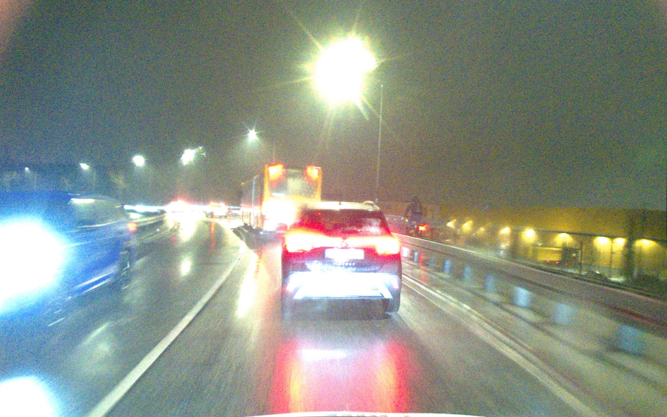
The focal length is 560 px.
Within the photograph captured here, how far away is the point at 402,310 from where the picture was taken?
7.13 m

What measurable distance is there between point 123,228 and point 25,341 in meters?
3.23

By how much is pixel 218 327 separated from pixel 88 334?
1.49 m

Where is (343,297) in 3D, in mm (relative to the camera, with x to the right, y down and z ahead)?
(61, 1091, 6971)

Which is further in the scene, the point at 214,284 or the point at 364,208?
the point at 214,284

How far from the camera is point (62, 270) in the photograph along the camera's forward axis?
22.3 feet

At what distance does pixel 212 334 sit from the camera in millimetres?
6533

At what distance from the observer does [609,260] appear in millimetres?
10947

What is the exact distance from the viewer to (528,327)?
6.79m

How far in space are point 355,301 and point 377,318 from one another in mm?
471

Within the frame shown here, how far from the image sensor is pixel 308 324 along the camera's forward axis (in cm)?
701

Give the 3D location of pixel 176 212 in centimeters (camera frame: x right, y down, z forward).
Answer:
(-2124, 93, 7338)

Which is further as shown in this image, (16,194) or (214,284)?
(214,284)

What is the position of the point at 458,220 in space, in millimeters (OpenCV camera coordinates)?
(4151, 505, 19452)

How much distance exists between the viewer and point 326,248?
7012mm

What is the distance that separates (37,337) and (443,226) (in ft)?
54.4

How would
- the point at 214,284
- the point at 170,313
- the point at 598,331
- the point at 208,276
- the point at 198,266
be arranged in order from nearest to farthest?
the point at 598,331
the point at 170,313
the point at 214,284
the point at 208,276
the point at 198,266

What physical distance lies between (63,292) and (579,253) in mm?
10003

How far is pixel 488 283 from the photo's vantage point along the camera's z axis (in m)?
9.69

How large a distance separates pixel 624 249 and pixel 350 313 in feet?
21.0

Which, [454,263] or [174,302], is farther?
[454,263]

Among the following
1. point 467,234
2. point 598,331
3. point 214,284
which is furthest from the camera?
point 467,234

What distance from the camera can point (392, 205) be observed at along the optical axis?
23.8 ft
